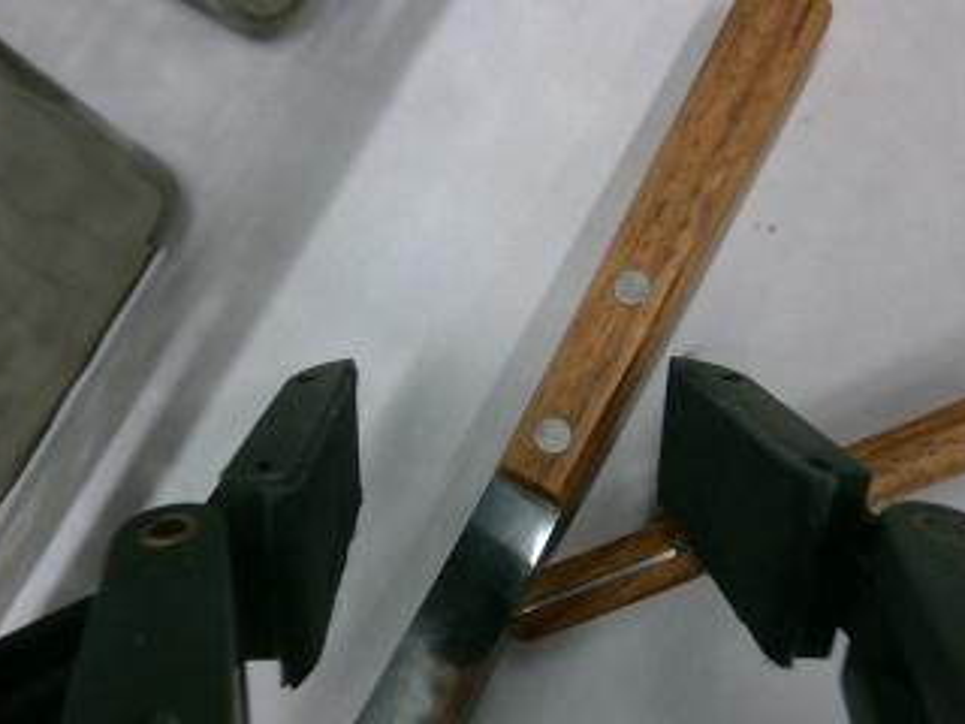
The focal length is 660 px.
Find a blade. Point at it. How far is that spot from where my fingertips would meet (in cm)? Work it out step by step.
Where the fingertips would meet: pixel (513, 405), depth ≈ 11.4 cm
Blade: pixel (441, 656), depth ≈ 10.6 cm
Forward = object depth − fingertip depth = 10.6 − 11.4 = -0.8 cm
Right of the fingertips ≈ -1.2 cm
Down from the fingertips ≈ 4.0 cm
Distance = √(forward² + right² + down²) = √((-0.8)² + (-1.2)² + 4.0²) = 4.3 cm
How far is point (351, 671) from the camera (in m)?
0.120
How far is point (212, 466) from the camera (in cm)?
12.5
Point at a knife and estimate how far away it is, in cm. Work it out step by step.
Location: (704, 164)
Edges: (562, 343), (634, 381)
Span in the image = √((634 − 562)² + (381 − 343)²) = 81 px
True span ≈ 1.3 cm
Distance from the camera = focal length × true span ÷ span in the image = 660 × 1.3 ÷ 81 = 10.6 cm
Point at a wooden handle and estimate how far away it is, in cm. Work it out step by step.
Location: (749, 76)
Edges: (626, 220), (704, 260)
Span in the image = √((704 − 626)² + (260 − 220)²) = 88 px
True span ≈ 1.4 cm
Distance from the camera = focal length × true span ÷ span in the image = 660 × 1.4 ÷ 88 = 10.5 cm
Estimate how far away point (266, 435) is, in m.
0.077
